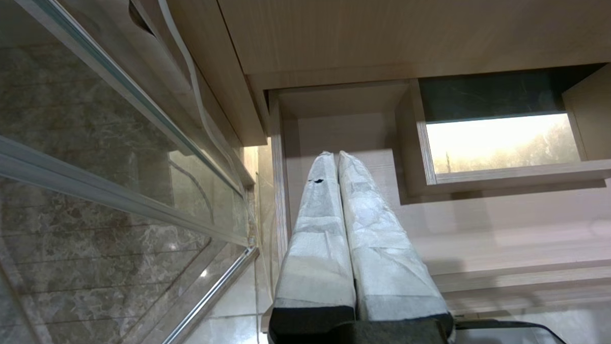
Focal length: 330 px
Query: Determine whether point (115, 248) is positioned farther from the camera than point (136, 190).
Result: Yes.
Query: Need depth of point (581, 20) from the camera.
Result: Approx. 44.2 cm.
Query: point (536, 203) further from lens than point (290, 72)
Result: Yes.
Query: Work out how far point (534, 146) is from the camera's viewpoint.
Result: Approx. 72.0 cm.
